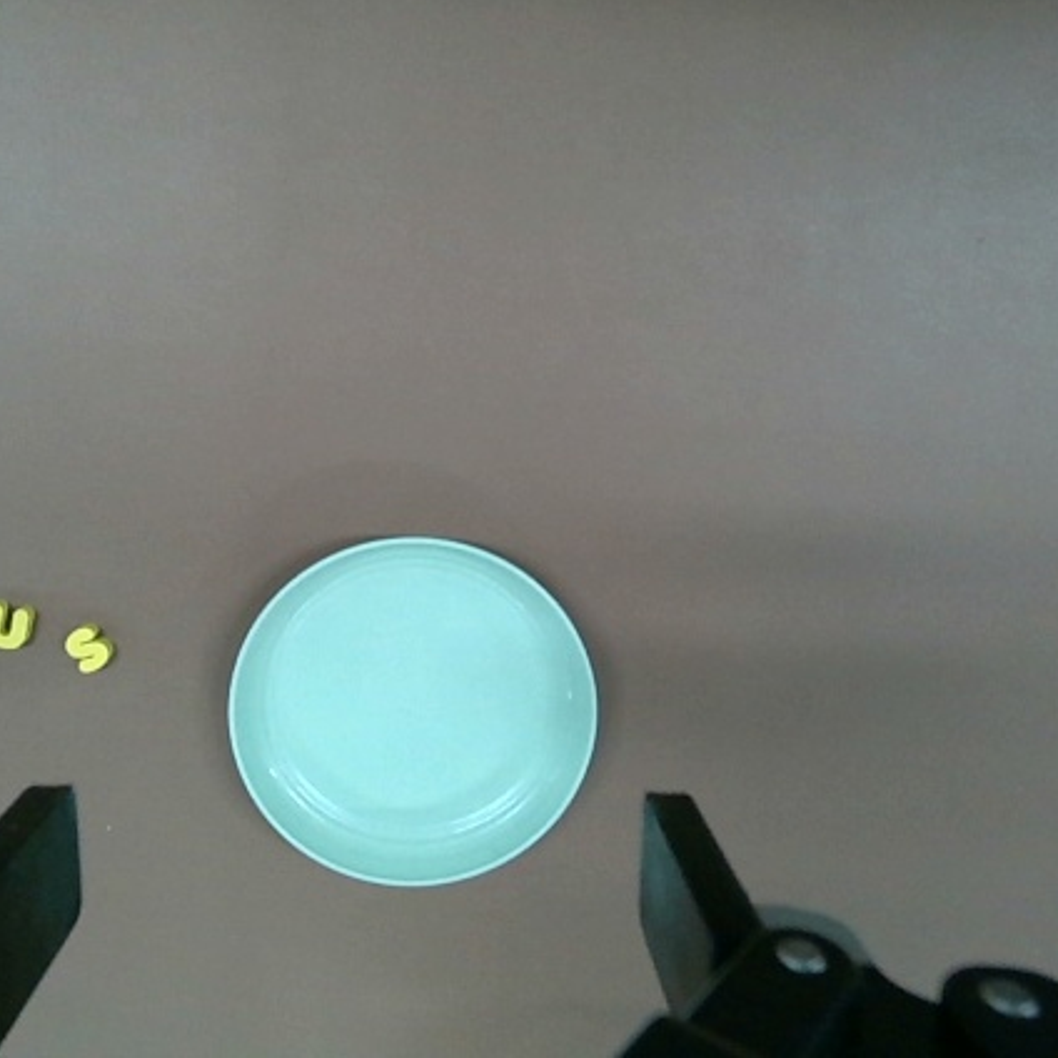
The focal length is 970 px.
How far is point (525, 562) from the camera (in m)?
0.53
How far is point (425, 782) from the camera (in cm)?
54.6
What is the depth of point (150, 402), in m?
0.52
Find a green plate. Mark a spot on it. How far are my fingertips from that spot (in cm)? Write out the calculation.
Where the fingertips would meet: pixel (369, 814), depth ≈ 16.4 cm
Green plate: pixel (415, 712), depth ≈ 53.9 cm
Forward = object depth - fingertip depth = 53.9 - 16.4 = 37.5 cm
Right of the fingertips ≈ 0.1 cm
Down from the fingertips ≈ 7.9 cm
Straight-line distance = √(forward² + right² + down²) = √(37.5² + 0.1² + 7.9²) = 38.3 cm
